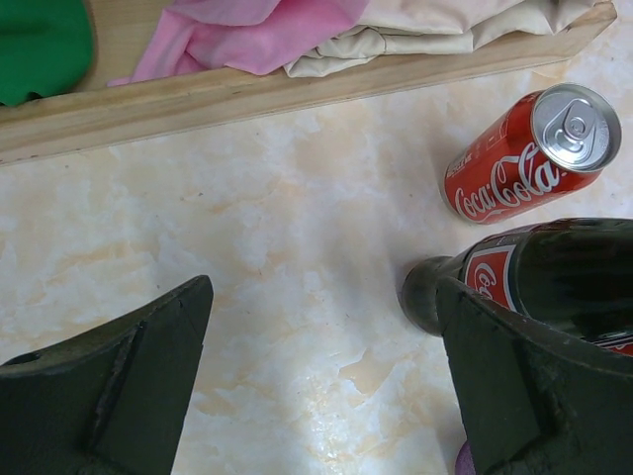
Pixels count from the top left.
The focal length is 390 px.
Question: lateral offset of the red label located at (489,264) from the gripper fingers in mm? Just the number. Use signs: + is left.
Answer: -77

Question: Which way is the cola bottle from the fingertips, left or right, and how far in mm? Just the number. Positive means left.
Answer: -88

Question: how far in front of the tool tip is the red cola can located at (550,145), along the approach
Use mm. Just the number.
Answer: 95

Question: Would moving the gripper 57 mm in its pointing direction leave it still before the red label located at (489,264)? True or false?
Answer: False.

Question: Compute the lateral displacement of the red cola can located at (550,145) from the center of the fingertips. Use mm. Just the number. Count left as positive.
Answer: -125

